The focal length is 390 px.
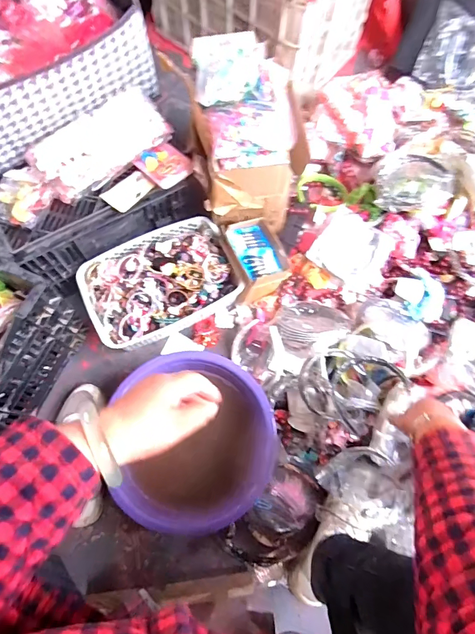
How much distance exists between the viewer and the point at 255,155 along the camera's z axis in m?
0.671

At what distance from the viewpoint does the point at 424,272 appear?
2.709 feet

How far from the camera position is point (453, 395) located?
2.308 ft

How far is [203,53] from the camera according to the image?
2.353ft

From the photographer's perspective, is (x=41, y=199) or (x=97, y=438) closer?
(x=97, y=438)

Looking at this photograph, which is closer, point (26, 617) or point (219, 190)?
point (26, 617)

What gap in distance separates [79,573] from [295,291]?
2.196 feet

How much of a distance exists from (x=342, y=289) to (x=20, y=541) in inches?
29.43

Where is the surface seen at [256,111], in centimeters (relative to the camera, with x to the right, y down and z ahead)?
(3.3, -35.1, 66.5)

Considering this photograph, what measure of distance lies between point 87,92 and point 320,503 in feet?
2.704

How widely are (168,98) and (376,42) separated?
61.8cm

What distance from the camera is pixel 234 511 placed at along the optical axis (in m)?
0.643

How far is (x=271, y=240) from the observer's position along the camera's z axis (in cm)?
79.2

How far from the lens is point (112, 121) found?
678 millimetres

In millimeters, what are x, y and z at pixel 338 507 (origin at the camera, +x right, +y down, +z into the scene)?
(179, 338, 688)

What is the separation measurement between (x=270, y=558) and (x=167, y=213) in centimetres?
68.9

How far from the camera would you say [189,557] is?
0.701 meters

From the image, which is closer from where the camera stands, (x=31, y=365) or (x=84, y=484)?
(x=84, y=484)

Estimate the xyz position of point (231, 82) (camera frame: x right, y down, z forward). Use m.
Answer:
(-0.010, -0.376, 0.622)

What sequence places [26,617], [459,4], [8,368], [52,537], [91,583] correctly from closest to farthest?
1. [52,537]
2. [26,617]
3. [8,368]
4. [91,583]
5. [459,4]

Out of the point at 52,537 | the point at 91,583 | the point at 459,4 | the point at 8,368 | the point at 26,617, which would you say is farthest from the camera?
the point at 459,4

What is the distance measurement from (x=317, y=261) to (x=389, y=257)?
0.179m

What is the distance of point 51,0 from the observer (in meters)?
0.634
